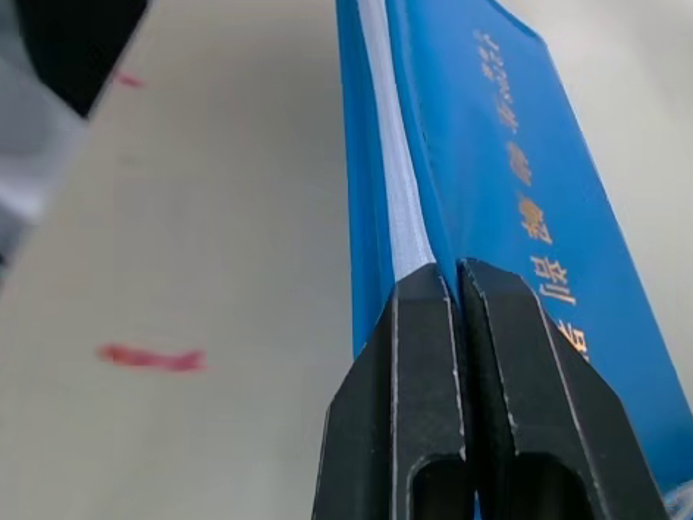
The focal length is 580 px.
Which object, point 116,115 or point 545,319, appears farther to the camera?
point 116,115

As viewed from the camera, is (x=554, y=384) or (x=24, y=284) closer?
(x=554, y=384)

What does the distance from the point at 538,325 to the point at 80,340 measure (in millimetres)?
105

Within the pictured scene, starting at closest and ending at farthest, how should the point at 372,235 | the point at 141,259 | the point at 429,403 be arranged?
the point at 429,403
the point at 372,235
the point at 141,259

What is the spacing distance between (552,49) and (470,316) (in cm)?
21.3

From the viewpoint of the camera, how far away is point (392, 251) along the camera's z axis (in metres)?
0.10

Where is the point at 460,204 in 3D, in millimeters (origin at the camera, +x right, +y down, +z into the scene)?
(24, -11, 119)

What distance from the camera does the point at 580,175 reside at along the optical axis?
17.4cm

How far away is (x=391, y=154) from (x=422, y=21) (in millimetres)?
55

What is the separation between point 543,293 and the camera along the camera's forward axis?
0.13 meters

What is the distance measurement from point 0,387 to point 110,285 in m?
0.03

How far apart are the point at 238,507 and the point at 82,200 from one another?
0.296 ft

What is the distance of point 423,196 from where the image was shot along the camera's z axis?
4.26 inches

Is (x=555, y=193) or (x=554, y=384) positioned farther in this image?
(x=555, y=193)

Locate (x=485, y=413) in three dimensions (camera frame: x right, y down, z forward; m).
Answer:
(0.016, 0.018, 0.066)

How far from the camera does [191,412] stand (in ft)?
0.42

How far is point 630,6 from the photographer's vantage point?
29.3 cm

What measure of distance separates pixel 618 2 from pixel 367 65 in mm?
218

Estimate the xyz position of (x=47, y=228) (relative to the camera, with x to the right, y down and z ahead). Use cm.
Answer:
(-7.5, -0.8, 15.1)

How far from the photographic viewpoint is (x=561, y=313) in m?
0.13

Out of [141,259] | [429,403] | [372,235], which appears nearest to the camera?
[429,403]

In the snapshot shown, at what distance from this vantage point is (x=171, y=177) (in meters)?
0.17

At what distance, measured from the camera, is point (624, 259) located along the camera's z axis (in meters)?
0.16
